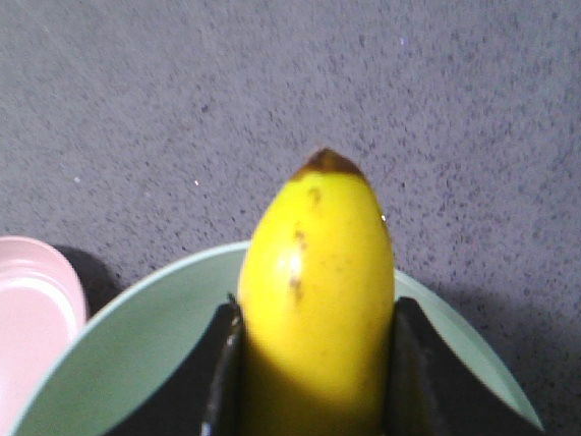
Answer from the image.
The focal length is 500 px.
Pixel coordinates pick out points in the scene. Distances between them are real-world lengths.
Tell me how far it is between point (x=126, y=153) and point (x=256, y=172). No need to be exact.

12 centimetres.

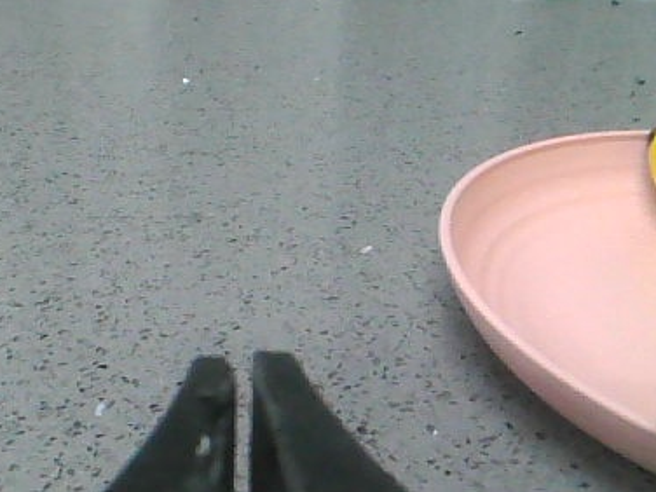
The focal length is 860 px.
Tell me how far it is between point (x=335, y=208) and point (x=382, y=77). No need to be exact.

18 centimetres.

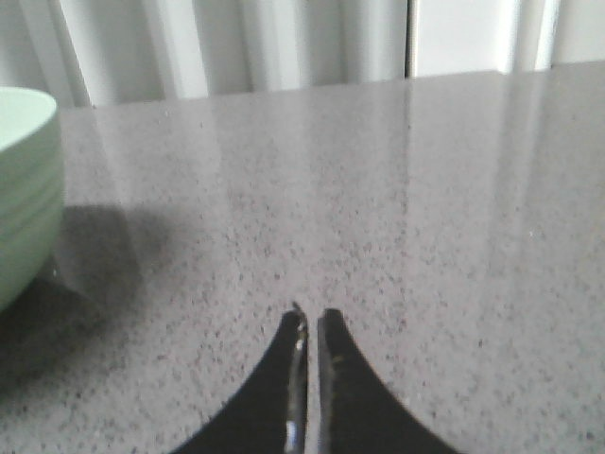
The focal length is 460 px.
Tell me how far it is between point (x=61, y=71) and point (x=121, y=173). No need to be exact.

32 centimetres.

